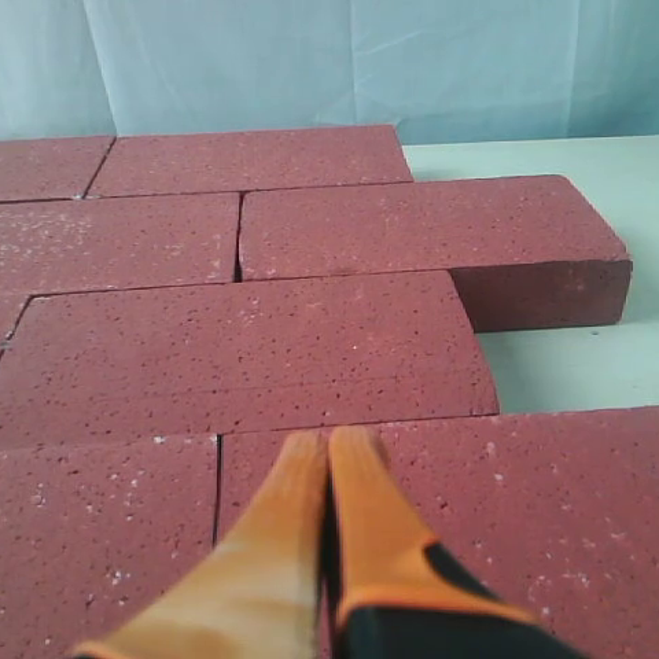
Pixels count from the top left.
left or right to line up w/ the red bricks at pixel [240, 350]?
Left.

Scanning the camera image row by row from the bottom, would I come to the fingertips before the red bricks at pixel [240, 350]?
Yes.

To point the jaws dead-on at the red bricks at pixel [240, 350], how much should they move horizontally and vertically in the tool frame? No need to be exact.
4 centimeters left; 7 centimeters down.

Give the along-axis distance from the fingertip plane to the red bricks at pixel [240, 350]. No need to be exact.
21 centimeters.

